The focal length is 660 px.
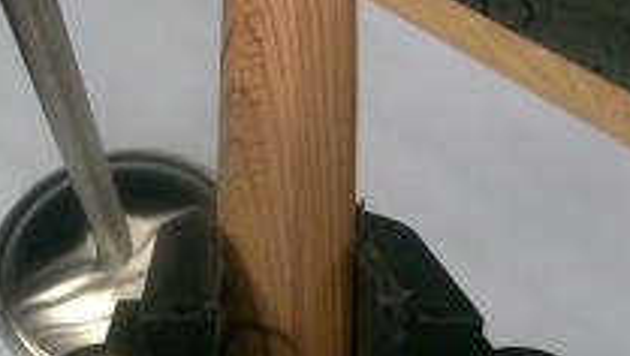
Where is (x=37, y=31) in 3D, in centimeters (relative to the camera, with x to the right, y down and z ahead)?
(-9.4, -5.0, 21.6)

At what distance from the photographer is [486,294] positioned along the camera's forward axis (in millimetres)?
349

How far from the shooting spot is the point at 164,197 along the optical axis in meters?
0.366

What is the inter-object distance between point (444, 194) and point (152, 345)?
12.85 inches

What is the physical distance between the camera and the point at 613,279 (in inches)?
14.16

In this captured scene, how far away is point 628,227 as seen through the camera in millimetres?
381

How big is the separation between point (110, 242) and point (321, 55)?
0.251 m

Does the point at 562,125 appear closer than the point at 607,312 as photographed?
No

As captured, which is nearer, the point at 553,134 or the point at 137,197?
the point at 137,197

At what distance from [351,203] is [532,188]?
31.3 centimetres

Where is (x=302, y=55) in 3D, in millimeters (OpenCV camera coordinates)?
(-2, -18, 100)

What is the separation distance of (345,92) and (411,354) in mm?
43

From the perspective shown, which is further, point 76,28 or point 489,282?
point 76,28

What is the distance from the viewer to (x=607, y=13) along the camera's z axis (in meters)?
1.466

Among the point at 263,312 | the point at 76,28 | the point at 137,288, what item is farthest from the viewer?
the point at 76,28

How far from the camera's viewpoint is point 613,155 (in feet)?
1.348

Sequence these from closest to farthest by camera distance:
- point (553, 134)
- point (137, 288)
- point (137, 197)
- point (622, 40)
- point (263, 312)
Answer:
point (263, 312) → point (137, 288) → point (137, 197) → point (553, 134) → point (622, 40)

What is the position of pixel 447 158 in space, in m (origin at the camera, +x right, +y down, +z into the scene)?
(0.076, -0.011, 0.403)

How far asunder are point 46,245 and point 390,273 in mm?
302

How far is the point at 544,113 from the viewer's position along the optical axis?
0.429 m

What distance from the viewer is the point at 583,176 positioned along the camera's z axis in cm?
40.0

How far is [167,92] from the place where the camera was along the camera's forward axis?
42.3 centimetres
